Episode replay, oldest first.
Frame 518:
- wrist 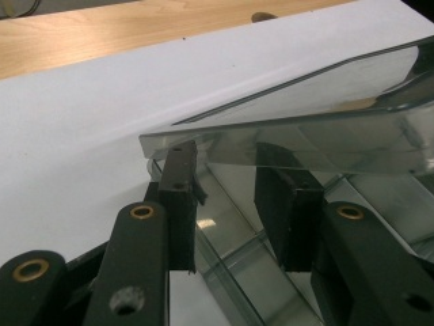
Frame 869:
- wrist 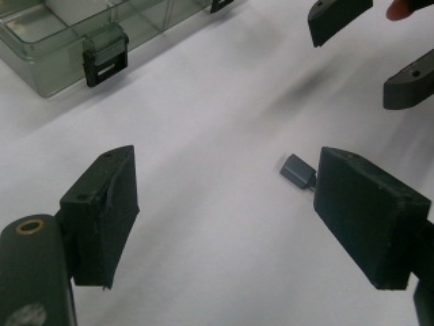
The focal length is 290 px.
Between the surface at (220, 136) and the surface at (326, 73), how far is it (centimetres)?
Roughly 11.8cm.

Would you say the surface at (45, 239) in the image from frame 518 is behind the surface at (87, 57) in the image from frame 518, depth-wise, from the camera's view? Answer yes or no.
No.

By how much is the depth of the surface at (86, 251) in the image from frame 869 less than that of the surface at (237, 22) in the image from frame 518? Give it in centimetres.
29.4cm.

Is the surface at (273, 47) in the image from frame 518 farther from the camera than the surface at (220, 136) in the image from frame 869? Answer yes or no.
Yes.

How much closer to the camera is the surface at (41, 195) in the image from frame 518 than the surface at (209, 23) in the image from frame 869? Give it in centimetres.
5.6cm.

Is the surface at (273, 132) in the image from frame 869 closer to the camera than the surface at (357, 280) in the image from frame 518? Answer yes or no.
No.

